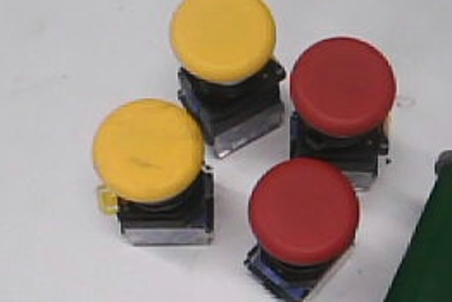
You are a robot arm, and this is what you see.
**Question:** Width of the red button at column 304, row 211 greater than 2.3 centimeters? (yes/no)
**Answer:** yes

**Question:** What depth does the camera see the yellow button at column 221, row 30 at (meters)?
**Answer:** The depth is 0.302 meters.

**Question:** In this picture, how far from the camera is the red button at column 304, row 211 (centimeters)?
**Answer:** 28.5 centimeters, roughly.

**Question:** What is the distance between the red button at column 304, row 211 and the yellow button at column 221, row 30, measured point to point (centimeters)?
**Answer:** Looks like 7.4 centimeters.

